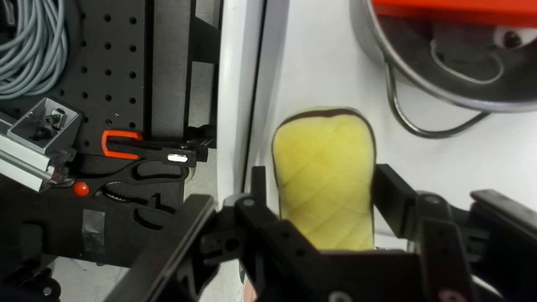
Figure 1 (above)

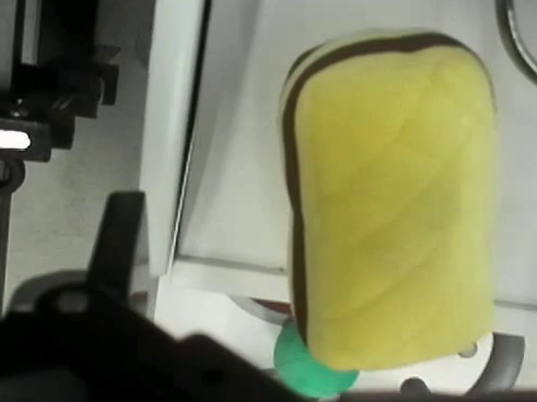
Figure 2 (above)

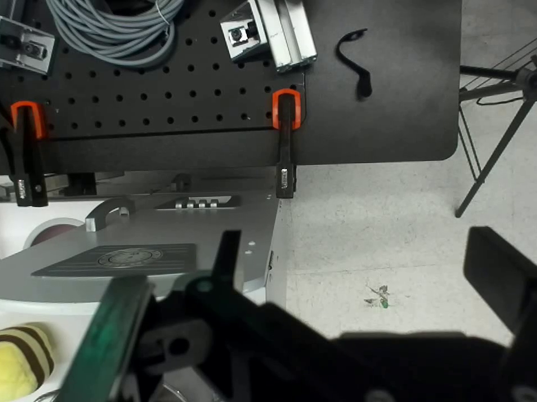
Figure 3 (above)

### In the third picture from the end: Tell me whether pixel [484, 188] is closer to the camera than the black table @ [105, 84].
Yes.

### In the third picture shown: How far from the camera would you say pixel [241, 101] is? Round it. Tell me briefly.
Roughly 41cm.

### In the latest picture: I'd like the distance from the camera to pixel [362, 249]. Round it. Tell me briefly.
Maybe 112cm.

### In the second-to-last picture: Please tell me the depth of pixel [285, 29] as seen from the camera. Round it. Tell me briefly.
Approximately 22cm.

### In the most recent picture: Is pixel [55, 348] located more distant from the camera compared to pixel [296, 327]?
Yes.

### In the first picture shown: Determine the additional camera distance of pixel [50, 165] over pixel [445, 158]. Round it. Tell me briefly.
My estimate is 11cm.

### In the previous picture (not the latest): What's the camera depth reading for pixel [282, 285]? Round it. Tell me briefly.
24cm or so.

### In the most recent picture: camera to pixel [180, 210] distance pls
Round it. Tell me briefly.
61cm.

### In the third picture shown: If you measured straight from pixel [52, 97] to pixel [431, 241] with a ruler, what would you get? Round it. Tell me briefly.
98cm or so.

